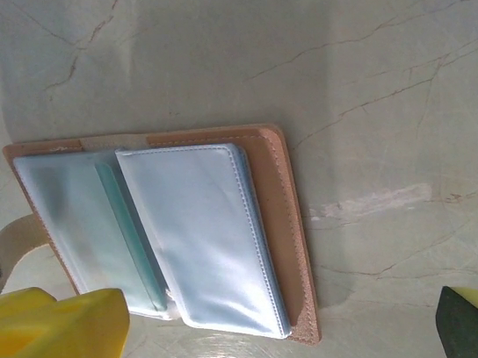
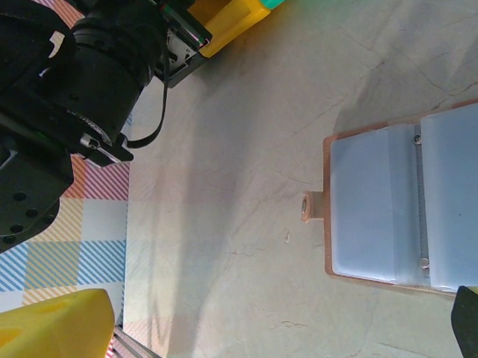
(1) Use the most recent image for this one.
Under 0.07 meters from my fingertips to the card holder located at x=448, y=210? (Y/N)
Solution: N
